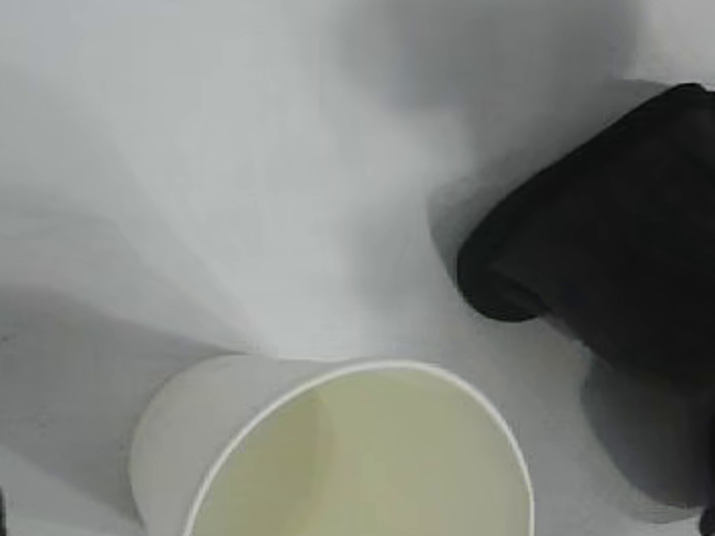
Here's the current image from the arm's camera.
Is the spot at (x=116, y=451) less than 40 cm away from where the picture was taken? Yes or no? yes
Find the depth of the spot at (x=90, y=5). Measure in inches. Its depth is about 9.2 in.
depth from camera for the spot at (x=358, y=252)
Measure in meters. It's roughly 0.266 m from the lens.
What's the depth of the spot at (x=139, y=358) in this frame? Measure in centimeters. Depth: 24.2 cm.
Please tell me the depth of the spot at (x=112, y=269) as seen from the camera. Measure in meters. 0.239 m from the camera.
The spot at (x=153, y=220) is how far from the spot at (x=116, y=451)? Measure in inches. Straight line: 2.1 in.
